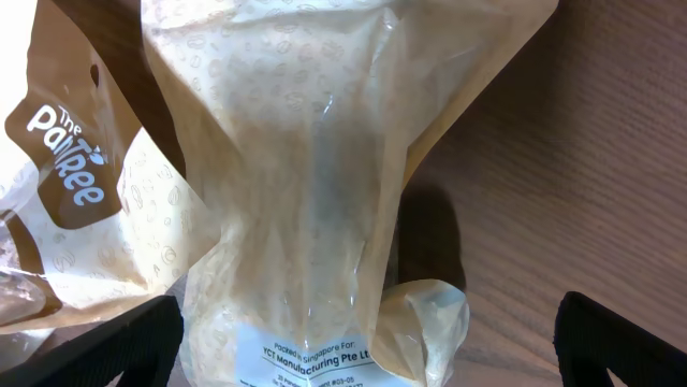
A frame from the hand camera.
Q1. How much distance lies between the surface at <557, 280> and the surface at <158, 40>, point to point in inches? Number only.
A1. 8.1

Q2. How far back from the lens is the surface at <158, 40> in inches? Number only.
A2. 5.3

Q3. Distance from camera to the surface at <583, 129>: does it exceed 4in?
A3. yes

